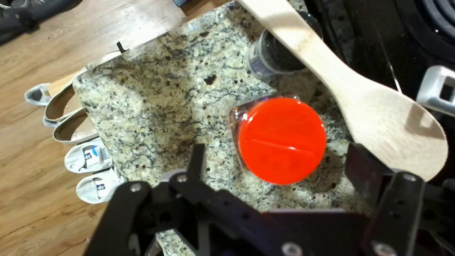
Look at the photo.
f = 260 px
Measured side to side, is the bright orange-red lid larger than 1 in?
yes

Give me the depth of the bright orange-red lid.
6.4 in

